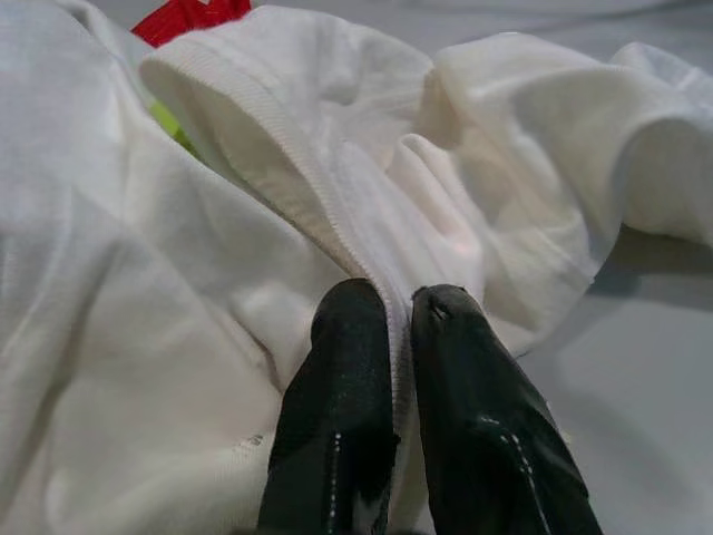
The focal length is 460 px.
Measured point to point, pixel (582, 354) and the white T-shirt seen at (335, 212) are 7.7 cm apart.
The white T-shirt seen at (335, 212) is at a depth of 10.1 cm.
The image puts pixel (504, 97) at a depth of 13.2 cm.
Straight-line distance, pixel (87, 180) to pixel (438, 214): 8.9 cm.
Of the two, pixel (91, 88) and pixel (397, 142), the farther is pixel (397, 142).
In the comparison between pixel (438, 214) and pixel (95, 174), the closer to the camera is pixel (95, 174).
